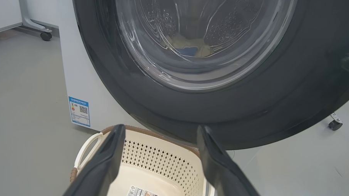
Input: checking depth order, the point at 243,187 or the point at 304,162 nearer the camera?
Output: point at 243,187
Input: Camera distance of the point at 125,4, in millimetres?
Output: 380
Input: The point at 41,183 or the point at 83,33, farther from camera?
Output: point at 41,183
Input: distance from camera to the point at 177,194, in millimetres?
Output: 509
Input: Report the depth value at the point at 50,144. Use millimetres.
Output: 543
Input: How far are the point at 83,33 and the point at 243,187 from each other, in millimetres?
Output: 411
